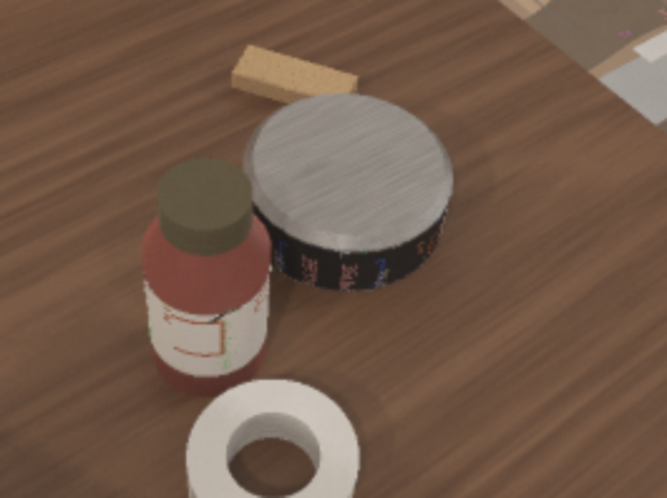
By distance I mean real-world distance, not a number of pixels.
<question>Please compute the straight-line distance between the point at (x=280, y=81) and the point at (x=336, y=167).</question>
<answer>approximately 0.081 m</answer>
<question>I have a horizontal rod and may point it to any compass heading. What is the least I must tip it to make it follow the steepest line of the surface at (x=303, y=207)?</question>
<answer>approximately 1°</answer>
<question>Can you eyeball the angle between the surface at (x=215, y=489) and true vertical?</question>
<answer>approximately 89°</answer>
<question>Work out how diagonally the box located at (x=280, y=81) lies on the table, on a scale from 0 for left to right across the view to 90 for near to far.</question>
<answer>approximately 19°</answer>
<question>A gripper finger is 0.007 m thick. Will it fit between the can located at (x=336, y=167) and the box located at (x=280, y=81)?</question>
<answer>yep</answer>
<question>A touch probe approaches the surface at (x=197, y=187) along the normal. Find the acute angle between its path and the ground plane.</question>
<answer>approximately 90°</answer>
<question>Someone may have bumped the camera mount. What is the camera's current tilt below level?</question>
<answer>approximately 52°</answer>
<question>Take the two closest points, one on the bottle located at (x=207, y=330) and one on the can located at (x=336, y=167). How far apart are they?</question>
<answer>approximately 0.021 m</answer>
